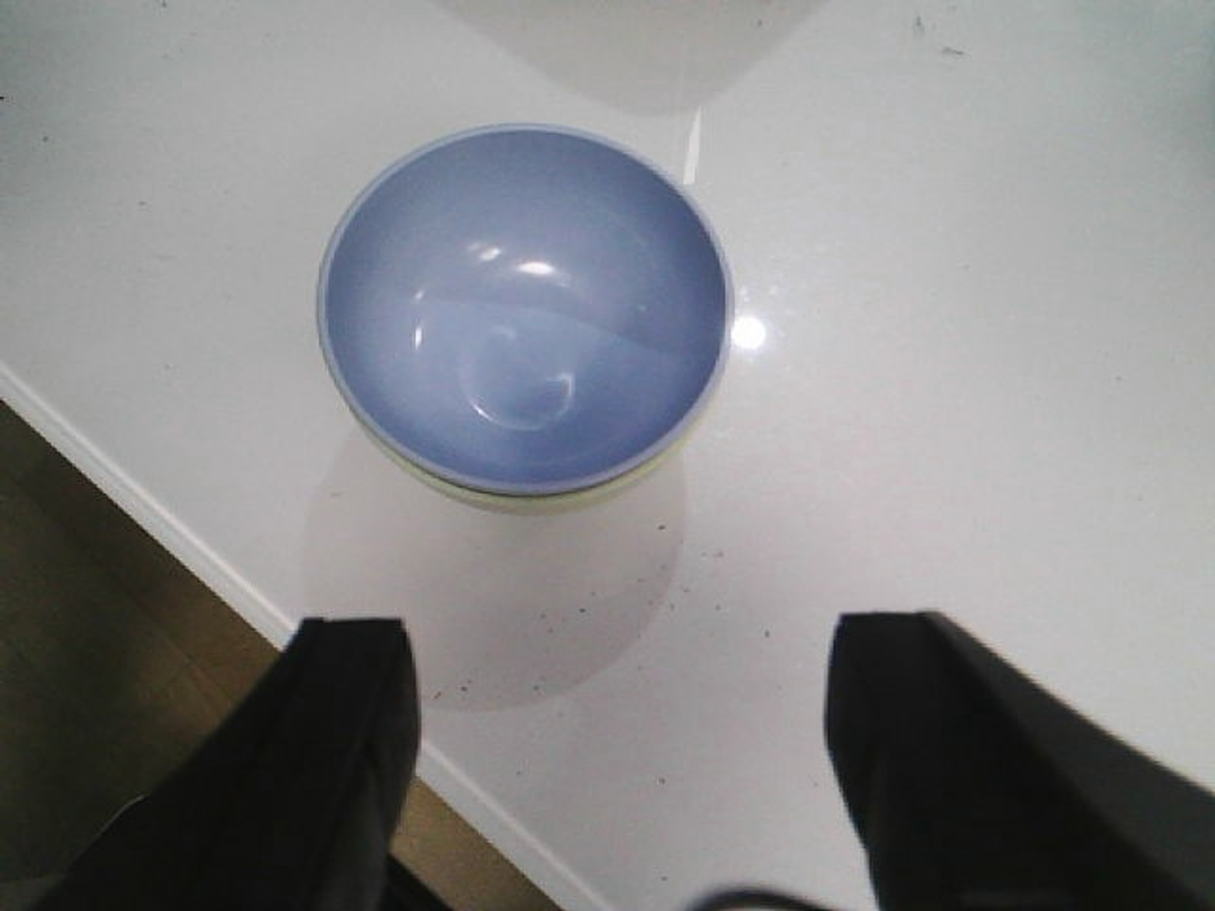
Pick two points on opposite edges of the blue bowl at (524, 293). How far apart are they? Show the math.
Actual span ≈ 13.4 cm
Edge pixels: (319, 311), (729, 311)
Apparent span = 729 − 319 = 410 px
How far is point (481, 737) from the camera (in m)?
0.32
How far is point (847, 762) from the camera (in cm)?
11.1
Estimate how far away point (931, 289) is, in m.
0.40
